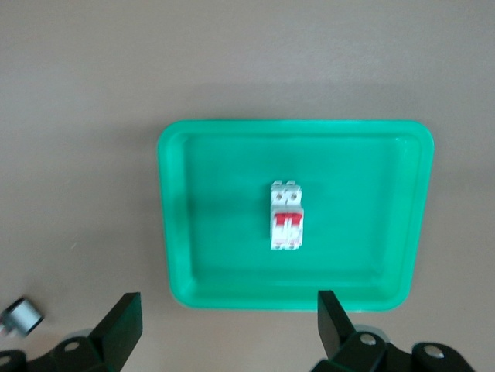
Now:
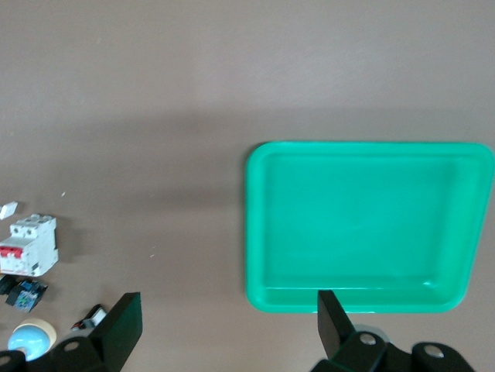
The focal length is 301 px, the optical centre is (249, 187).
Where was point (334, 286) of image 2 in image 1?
[270, 281]
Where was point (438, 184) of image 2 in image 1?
[376, 168]
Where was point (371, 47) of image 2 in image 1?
[289, 14]
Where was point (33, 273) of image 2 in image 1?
out of view
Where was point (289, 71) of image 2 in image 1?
[201, 43]
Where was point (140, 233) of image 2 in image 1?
[59, 222]
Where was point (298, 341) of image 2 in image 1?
[235, 339]
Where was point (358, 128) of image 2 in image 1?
[281, 105]
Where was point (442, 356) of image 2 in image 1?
on the gripper
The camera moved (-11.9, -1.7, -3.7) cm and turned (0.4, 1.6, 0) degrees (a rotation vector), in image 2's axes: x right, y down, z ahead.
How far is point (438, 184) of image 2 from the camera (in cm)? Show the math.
Match in image 1: (376, 168)
Lens distortion: small
With the camera's turn undone = (376, 168) rotated by (-0.4, -1.6, 0) degrees = (366, 170)
Parallax in x = 366 - 438 = -72 px
Pixels from centre = 366 - 249 = 117 px
Depth = (focal length * move right - pixels from centre * move ahead) / parallax = (301 * (-11.9) - 117 * (-3.7)) / (-72) = (-3581.9 - (-432.9)) / (-72) = -3149 / (-72) = 43.7 cm
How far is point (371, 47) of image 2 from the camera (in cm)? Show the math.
Match in image 1: (289, 14)
Lens distortion: small
With the camera's turn undone = (289, 14) rotated by (-0.4, -1.6, 0) degrees = (280, 17)
Parallax in x = 280 - 371 = -91 px
Pixels from centre = 280 - 249 = 31 px
Depth = (focal length * move right - pixels from centre * move ahead) / parallax = (301 * (-11.9) - 31 * (-3.7)) / (-91) = (-3581.9 - (-114.7)) / (-91) = -3467.2 / (-91) = 38.1 cm
